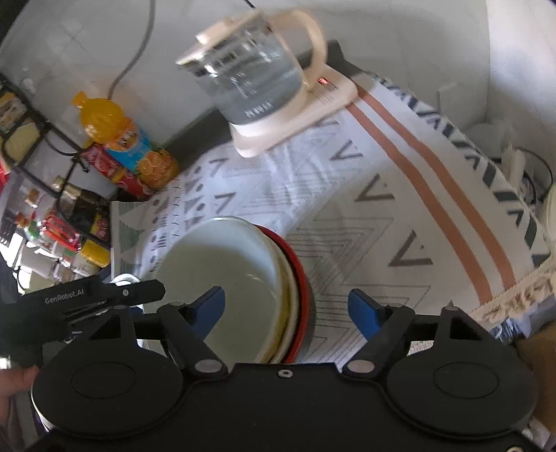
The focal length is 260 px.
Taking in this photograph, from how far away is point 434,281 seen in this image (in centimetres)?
20.8

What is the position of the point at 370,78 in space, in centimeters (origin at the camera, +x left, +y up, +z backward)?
(-14.8, 25.9, -37.6)

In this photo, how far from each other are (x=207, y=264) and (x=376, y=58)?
57.4 centimetres

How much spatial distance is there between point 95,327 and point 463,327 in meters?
0.126

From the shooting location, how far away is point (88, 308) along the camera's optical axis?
133 mm

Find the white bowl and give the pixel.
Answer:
(221, 268)

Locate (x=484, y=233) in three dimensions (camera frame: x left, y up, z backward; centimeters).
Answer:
(-19.7, -0.4, -20.1)

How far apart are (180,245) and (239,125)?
0.807ft

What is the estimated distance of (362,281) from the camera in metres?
0.240

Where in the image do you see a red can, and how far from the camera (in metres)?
(114,173), 0.451 metres

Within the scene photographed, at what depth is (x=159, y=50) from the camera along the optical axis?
354 millimetres

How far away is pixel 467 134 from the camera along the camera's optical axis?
26.94 inches

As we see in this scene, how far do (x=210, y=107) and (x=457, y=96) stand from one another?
73.5 cm

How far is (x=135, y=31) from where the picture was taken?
30.2 cm

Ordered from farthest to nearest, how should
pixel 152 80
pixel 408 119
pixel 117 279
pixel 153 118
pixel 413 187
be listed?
pixel 153 118
pixel 152 80
pixel 117 279
pixel 408 119
pixel 413 187

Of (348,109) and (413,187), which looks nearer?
(413,187)

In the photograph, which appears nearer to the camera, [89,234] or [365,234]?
[365,234]

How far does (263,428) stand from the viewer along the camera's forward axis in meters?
0.038

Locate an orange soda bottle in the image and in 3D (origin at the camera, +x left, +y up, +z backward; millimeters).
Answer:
[128, 146], at (288, 153, -400)

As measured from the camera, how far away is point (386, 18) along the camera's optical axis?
15.66 inches
